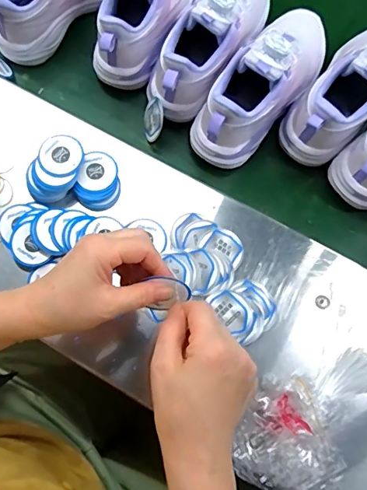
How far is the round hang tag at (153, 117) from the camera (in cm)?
53.6
